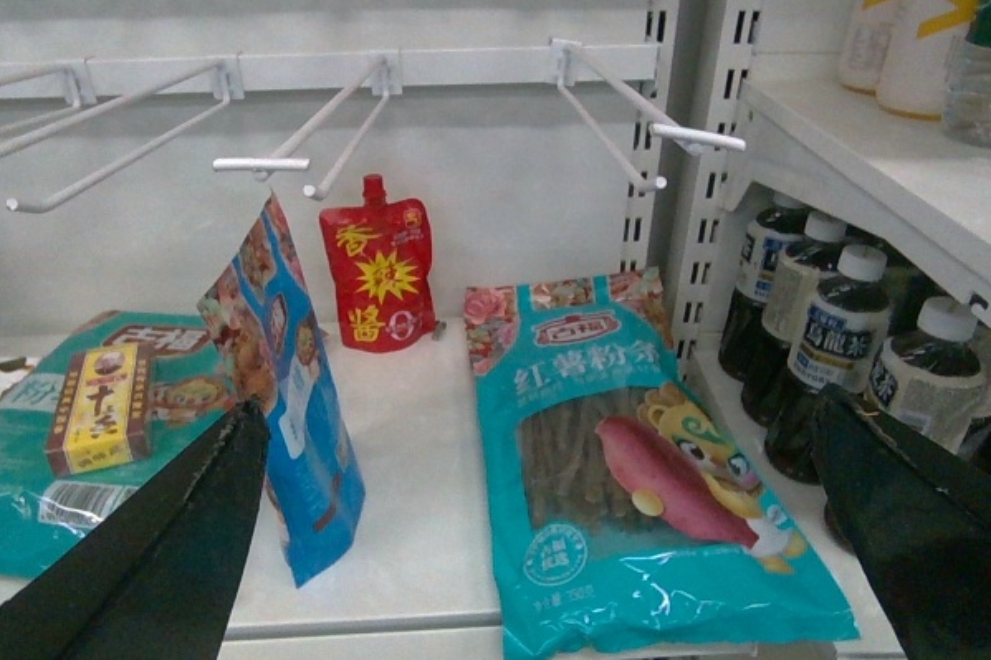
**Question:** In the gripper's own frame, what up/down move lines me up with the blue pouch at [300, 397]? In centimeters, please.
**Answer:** The up/down offset of the blue pouch at [300, 397] from the tool axis, in the tool frame, is 20.5cm down.

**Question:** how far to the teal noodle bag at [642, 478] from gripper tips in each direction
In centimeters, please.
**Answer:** 10.6cm to the right, 27.2cm down and 23.6cm forward in the gripper frame.

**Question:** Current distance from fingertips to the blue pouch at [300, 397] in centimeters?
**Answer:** Around 33.7cm to the blue pouch at [300, 397].

